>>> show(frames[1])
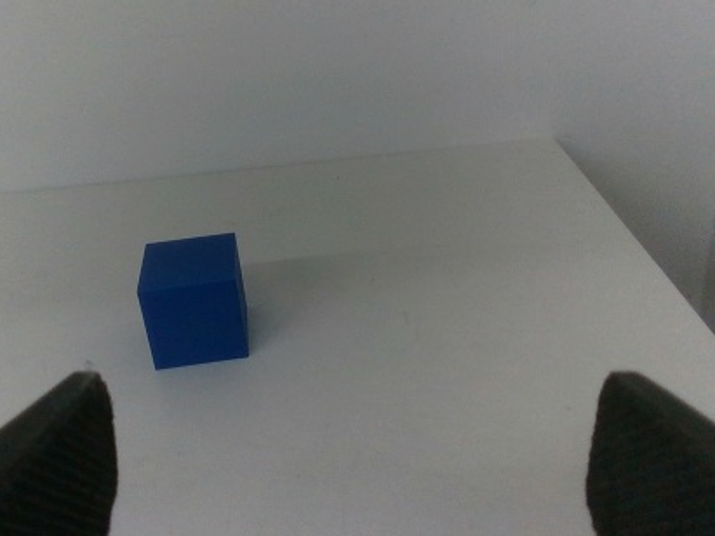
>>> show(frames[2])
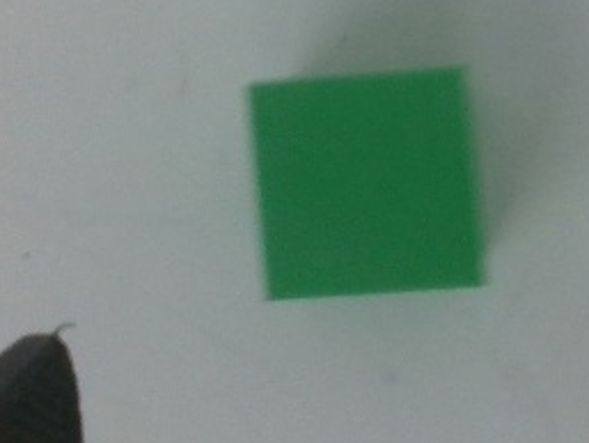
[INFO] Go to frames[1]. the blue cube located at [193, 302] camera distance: 39.6cm
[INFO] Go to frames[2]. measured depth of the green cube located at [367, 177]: 22.3cm
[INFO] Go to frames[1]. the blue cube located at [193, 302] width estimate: 5.2cm
